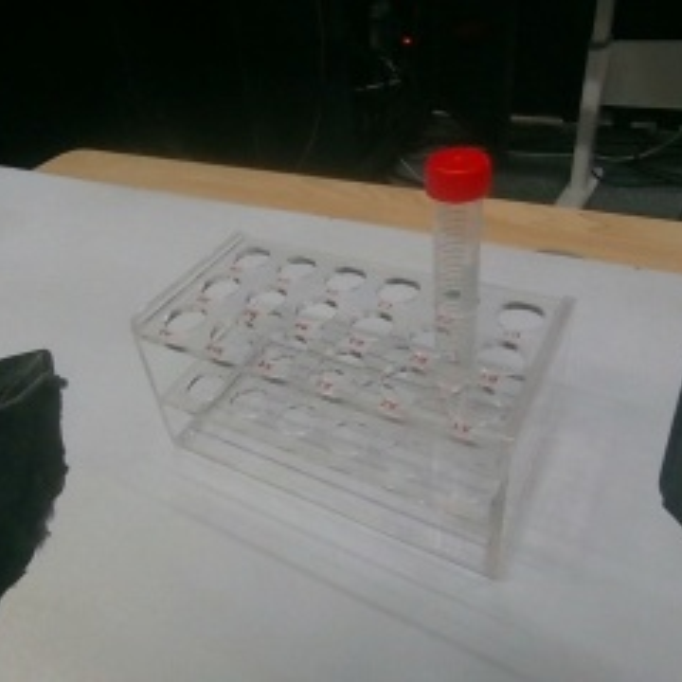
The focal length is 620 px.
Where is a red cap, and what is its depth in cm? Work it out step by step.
Position in the image: (456, 169)
Edge pixels: (427, 174), (490, 174)
Size in the image = 490 − 427 = 63 px
Real size ≈ 2.0 cm
Depth = focal length × real size ÷ size in the image = 620 × 2.0 ÷ 63 = 19.7 cm
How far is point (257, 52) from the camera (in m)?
1.473
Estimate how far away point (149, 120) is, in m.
1.614
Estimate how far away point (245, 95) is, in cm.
153.1
